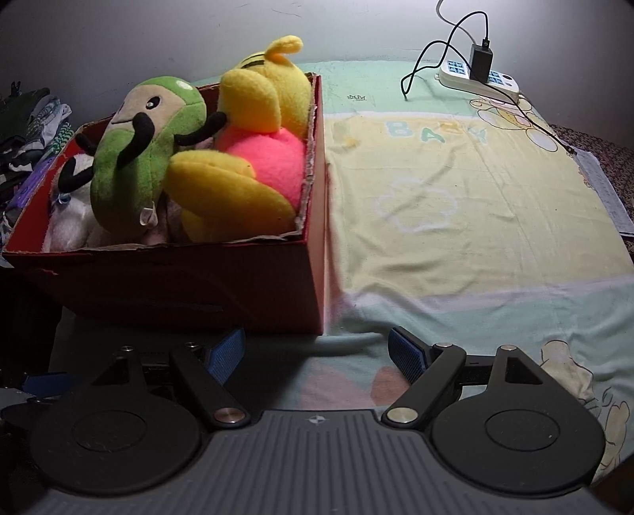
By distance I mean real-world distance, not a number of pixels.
**What's the length of the vector from the spot at pixel (566, 209) to the spot at pixel (258, 142)?**
39.1 cm

**what is distance between the spot at pixel (198, 117) and the spot at pixel (73, 306)**
22.6 cm

**I'd like the distance from the camera to the spot at pixel (73, 306).**
22.4 cm

**I wonder if the spot at pixel (260, 332) is further away from the camera than the spot at pixel (566, 209). Write 1 for yes and 0 for no.**
0

**From the camera's point of view, is the spot at pixel (133, 108) or the spot at pixel (198, 117) farther away?**
the spot at pixel (198, 117)

**How far would I have to move to get from the spot at pixel (357, 42) to the spot at pixel (260, 332) in a straight line?**
61.5 cm

**How far off is the spot at pixel (258, 142) from whoever took this picture?**
14.8 cm

**depth of the spot at pixel (357, 42)**
51.8 cm

